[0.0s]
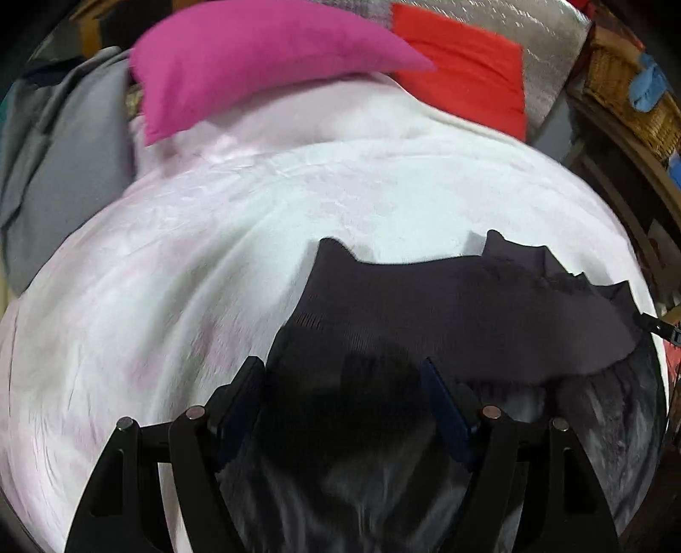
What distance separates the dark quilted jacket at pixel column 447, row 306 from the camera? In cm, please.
Roughly 16.3 centimeters.
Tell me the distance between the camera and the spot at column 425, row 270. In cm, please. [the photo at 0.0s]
Depth: 18.4 centimeters.
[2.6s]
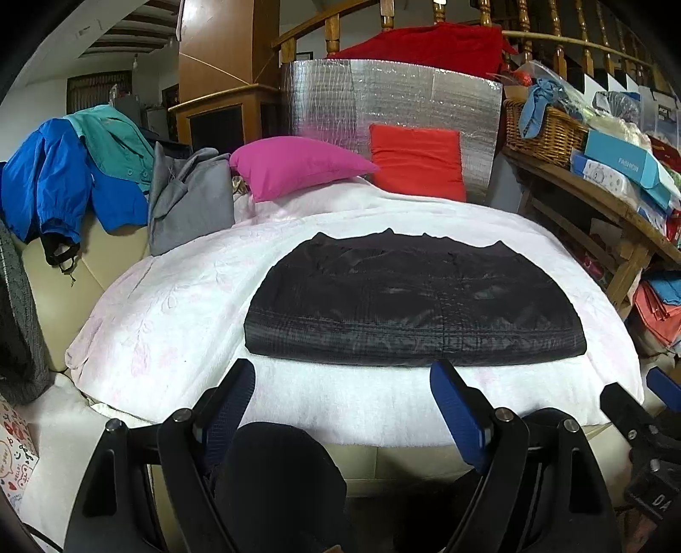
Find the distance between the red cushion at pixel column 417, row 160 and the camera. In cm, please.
Roughly 95.1 centimeters from the viewpoint.
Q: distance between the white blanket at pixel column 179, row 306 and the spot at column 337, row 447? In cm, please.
Around 35.9 centimeters, point to point.
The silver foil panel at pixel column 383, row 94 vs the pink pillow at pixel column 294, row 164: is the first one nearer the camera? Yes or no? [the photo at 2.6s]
No.
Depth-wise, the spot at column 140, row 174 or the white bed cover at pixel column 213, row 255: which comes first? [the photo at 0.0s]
The white bed cover at pixel column 213, row 255 is nearer.
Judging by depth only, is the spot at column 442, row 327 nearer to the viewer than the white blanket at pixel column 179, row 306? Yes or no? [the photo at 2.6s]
Yes.
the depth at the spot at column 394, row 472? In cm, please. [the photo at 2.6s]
27.5 centimeters from the camera.
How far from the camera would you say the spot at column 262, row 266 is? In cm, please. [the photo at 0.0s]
20.3 centimeters from the camera.
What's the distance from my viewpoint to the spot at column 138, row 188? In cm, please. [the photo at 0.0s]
I'd estimate 25.9 centimeters.
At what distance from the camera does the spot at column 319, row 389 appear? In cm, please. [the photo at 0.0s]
I'd say 12.4 centimeters.
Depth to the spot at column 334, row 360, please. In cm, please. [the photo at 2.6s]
30.1 centimeters, roughly.
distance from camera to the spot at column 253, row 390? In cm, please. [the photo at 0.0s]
It's roughly 9.6 centimeters from the lens.
